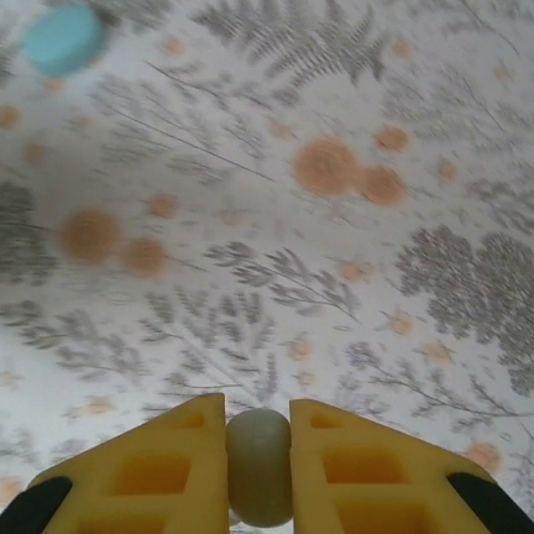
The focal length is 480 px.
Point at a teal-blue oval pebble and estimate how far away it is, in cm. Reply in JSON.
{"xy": [66, 38], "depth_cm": 34.9}
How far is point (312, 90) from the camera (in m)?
0.37
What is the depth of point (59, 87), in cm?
36.4
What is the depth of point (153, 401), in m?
0.30
